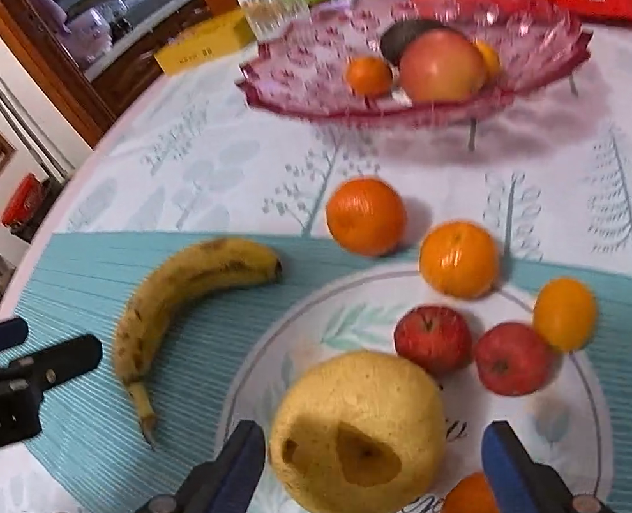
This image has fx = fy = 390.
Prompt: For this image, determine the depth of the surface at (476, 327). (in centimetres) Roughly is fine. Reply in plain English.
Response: About 18 centimeters from the camera.

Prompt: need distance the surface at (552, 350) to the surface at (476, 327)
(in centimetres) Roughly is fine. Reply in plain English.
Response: I get 4 centimeters.

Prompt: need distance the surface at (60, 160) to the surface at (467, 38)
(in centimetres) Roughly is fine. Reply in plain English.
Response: My estimate is 159 centimeters.

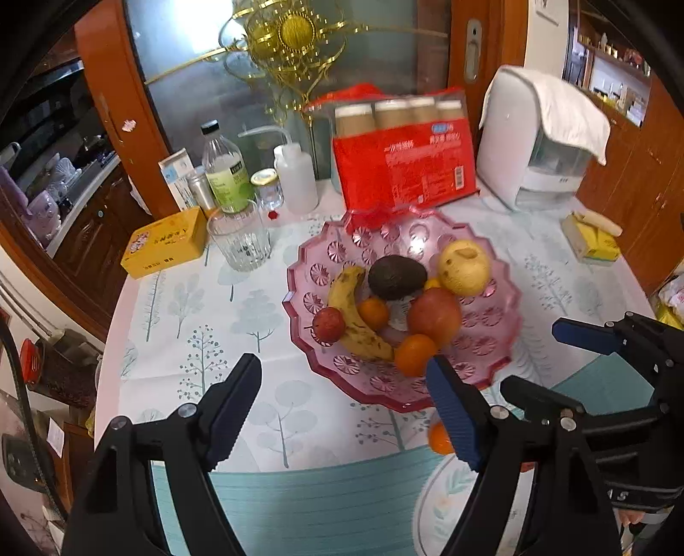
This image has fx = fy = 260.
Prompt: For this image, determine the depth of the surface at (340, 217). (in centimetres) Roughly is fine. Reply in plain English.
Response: About 45 centimeters from the camera.

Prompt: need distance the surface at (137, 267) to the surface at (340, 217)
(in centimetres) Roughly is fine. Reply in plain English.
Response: I get 41 centimeters.

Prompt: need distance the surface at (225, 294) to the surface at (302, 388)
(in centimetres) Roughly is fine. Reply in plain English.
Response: My estimate is 19 centimeters.

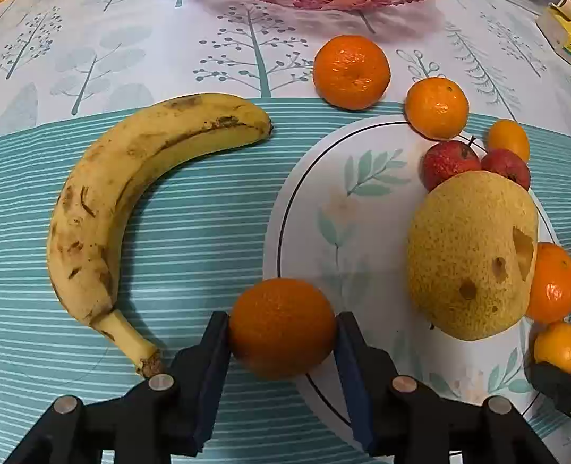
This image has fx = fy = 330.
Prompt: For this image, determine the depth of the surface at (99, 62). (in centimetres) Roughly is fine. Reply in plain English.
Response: About 19 centimeters from the camera.

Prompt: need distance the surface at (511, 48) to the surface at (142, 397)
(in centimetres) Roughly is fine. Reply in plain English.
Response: I get 46 centimeters.

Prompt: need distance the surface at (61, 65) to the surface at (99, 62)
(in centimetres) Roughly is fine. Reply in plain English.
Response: My estimate is 4 centimeters.

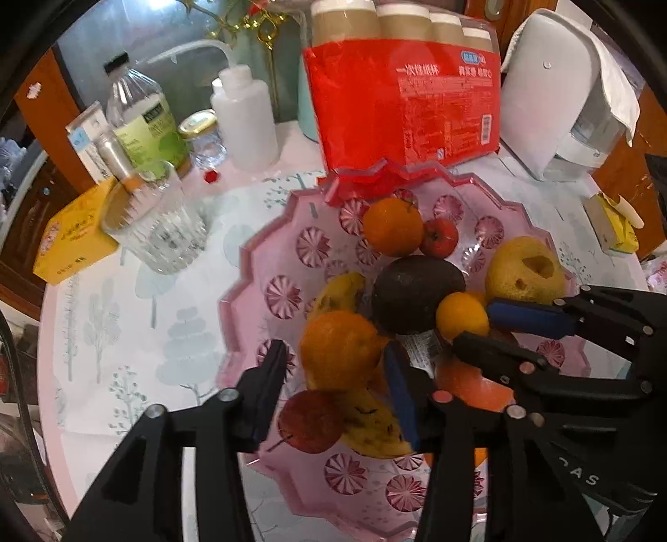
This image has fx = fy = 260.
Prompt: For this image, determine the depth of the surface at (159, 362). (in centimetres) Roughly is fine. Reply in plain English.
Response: About 19 centimeters from the camera.

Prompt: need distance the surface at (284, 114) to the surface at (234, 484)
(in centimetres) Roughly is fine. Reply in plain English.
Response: I get 43 centimeters.

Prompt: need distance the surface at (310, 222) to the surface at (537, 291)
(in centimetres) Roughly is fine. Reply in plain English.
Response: My estimate is 16 centimeters.

